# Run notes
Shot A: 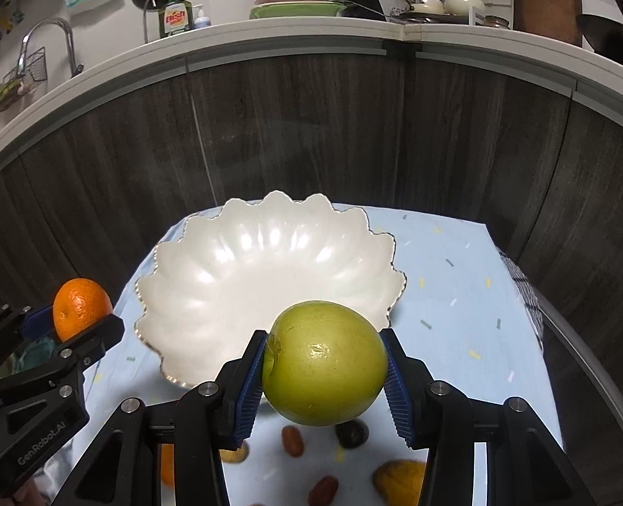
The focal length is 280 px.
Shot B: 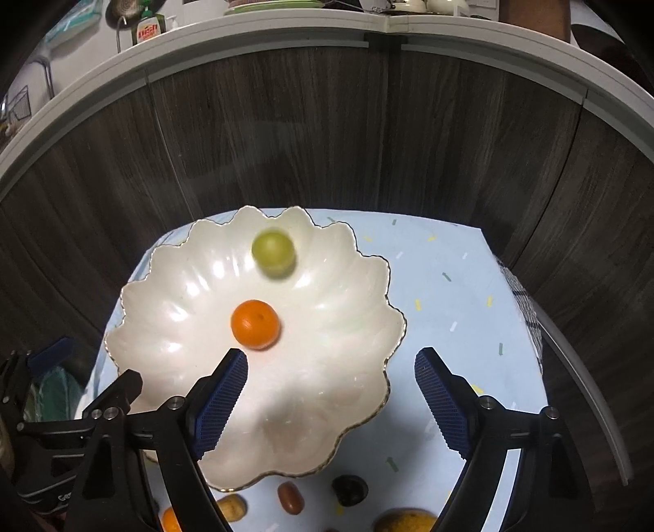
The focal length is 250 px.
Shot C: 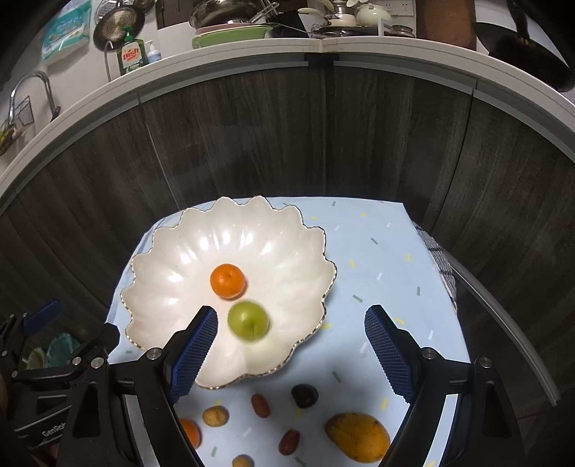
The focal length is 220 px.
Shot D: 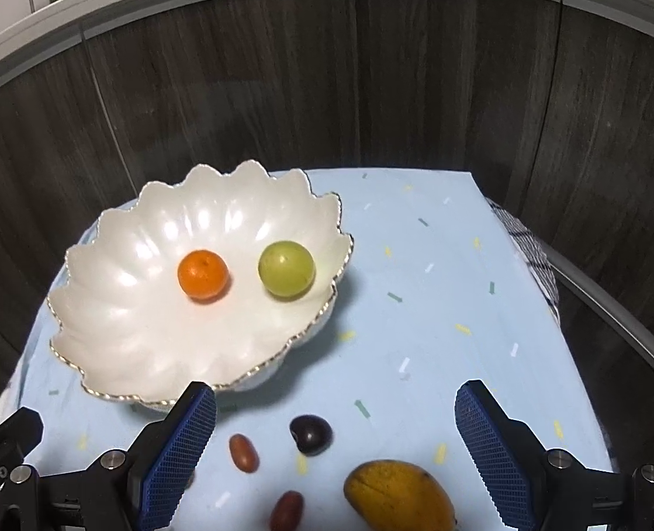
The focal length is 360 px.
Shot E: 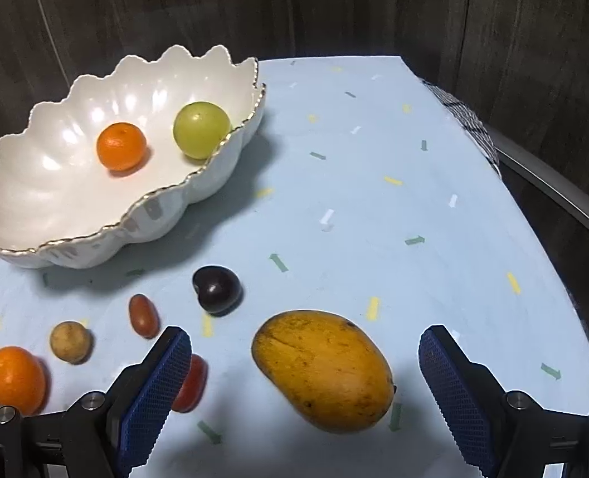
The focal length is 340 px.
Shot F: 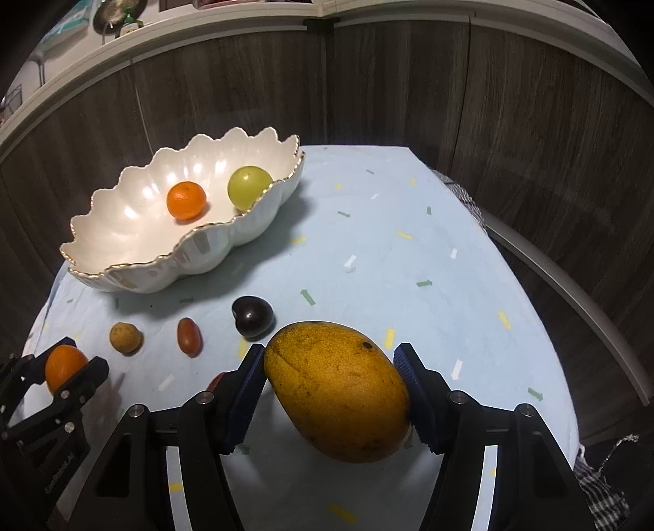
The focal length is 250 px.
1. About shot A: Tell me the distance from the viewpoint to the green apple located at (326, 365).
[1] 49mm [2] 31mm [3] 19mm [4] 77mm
4
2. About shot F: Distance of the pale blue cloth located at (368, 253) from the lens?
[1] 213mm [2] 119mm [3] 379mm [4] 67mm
1
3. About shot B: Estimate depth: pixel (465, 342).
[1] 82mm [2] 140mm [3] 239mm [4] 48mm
3
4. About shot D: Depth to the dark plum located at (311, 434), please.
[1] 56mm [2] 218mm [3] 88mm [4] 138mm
2
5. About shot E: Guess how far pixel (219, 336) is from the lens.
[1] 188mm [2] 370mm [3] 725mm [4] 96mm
1
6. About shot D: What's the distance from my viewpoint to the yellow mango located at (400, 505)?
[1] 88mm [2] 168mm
2
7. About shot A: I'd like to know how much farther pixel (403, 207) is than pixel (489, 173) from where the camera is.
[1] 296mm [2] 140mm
1
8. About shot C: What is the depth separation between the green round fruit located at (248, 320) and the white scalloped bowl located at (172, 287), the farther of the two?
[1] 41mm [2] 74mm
2
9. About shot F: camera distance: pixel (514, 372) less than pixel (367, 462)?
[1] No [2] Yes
1
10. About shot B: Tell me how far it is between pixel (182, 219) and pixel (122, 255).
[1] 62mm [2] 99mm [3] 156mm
3
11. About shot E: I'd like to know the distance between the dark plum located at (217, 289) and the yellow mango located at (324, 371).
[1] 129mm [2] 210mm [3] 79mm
3
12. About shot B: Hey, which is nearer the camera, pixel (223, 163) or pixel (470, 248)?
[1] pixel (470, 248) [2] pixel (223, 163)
1
